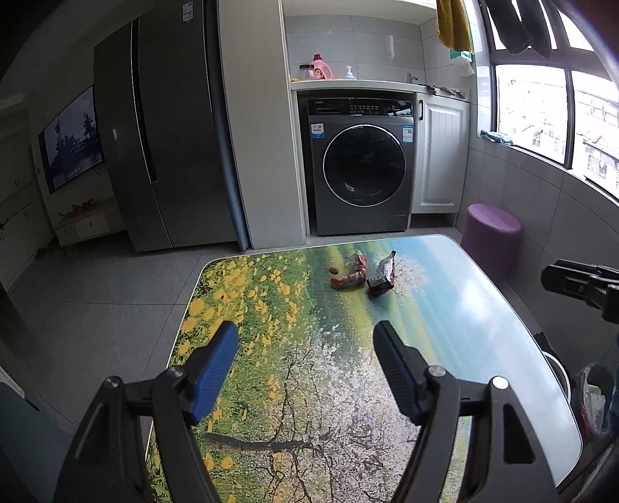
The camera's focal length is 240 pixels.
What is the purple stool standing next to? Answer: The tiled wall under the window
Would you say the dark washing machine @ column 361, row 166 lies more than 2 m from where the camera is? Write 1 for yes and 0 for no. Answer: 0
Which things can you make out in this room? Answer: There's a table with a printed tree scene, crumpled wrappers, a washing machine, a fridge, a wall-mounted screen, a purple stool, a white cabinet and some bottles.
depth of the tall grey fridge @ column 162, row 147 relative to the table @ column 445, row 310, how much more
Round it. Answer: 0.75 m
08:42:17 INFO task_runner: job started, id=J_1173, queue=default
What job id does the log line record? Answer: J_1173
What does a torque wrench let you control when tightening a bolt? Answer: How much torque is applied
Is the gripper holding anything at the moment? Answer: No, its jaws are open and there's nothing between them.
